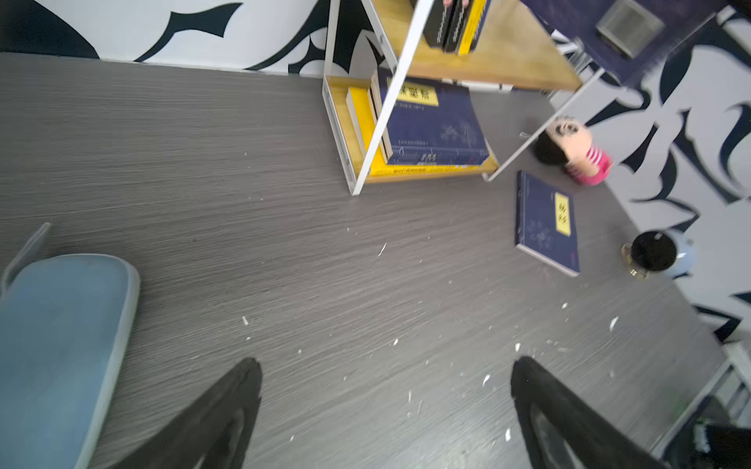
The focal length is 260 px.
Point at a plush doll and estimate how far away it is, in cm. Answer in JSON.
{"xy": [564, 147], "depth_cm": 55.9}
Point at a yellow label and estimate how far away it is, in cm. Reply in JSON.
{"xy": [561, 201], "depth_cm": 55.8}
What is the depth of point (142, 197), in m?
0.30
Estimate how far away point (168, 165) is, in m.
0.33
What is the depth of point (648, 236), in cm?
53.0
